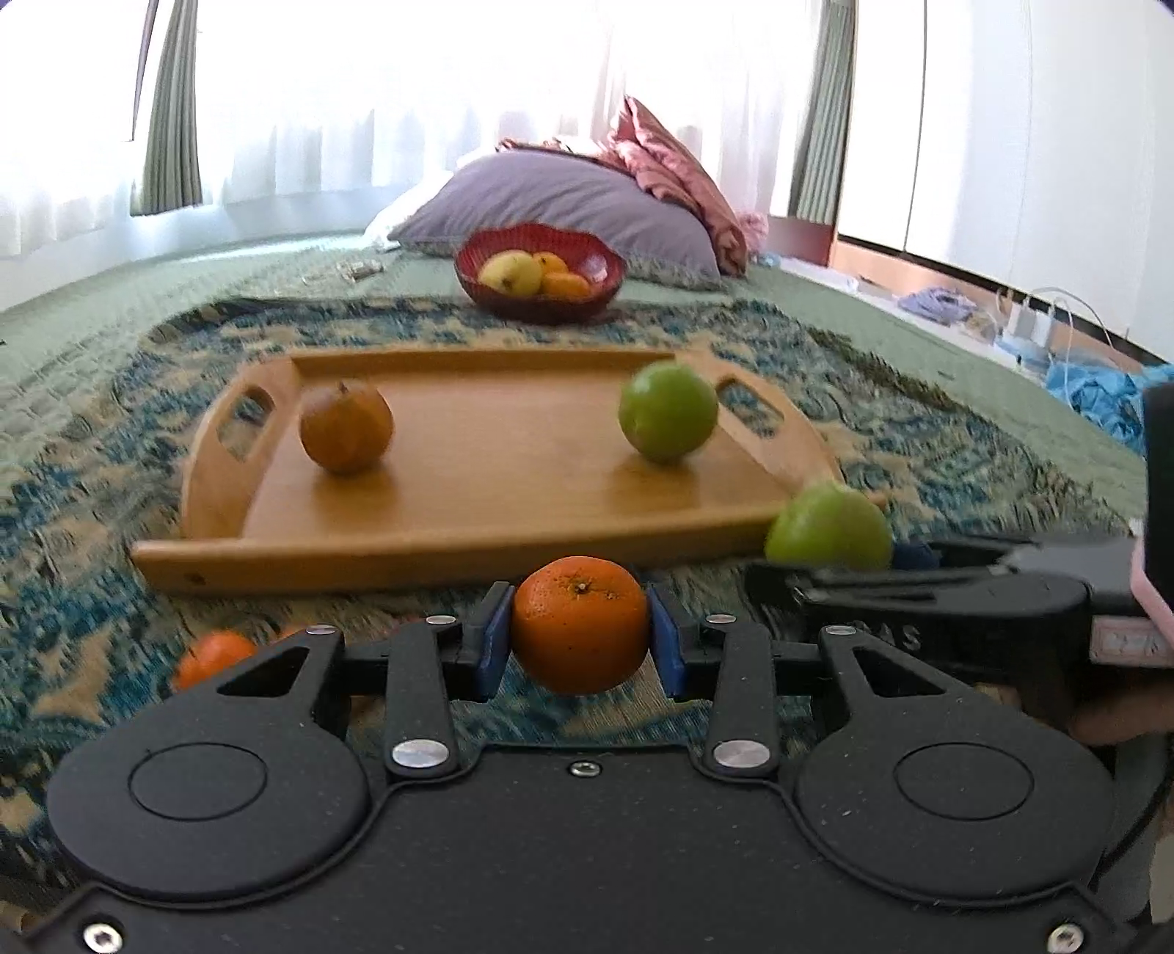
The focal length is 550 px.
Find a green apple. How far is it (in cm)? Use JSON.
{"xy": [666, 405], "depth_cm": 29.8}
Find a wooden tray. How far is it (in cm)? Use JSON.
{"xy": [507, 468], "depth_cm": 30.3}
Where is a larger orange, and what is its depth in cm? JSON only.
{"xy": [580, 614], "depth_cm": 12.2}
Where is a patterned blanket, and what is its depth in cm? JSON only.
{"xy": [960, 459], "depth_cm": 39.7}
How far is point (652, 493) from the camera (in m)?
0.295
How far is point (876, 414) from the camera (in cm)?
44.6
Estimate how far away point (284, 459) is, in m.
0.284
